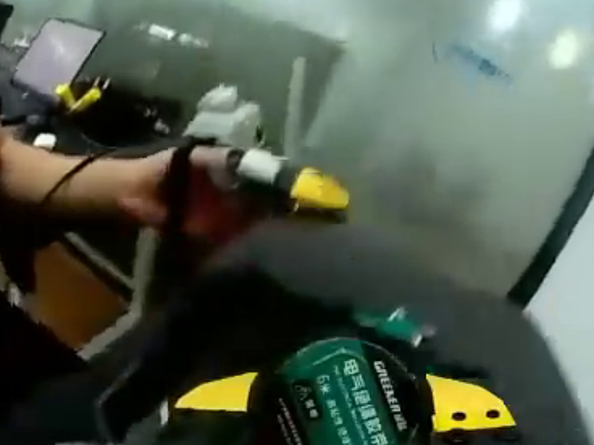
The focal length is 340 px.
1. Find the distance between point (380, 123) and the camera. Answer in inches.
32.9 inches
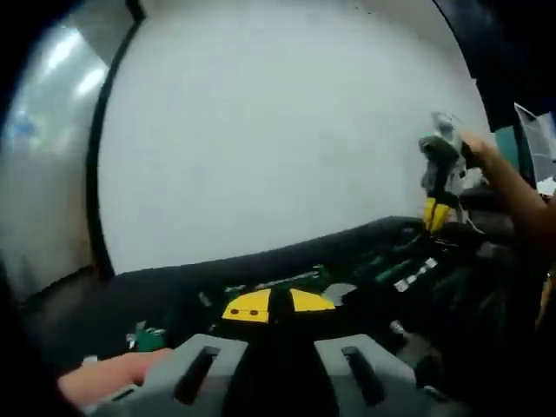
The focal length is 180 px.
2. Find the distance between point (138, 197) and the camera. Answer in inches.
20.2 inches
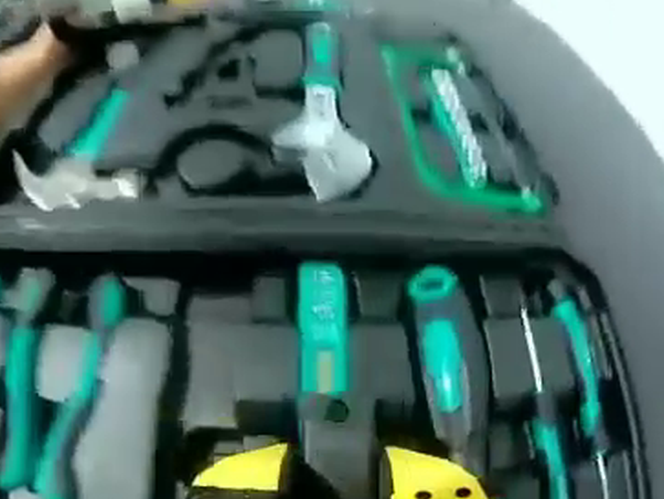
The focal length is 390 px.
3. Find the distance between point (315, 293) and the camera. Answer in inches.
5.9 inches
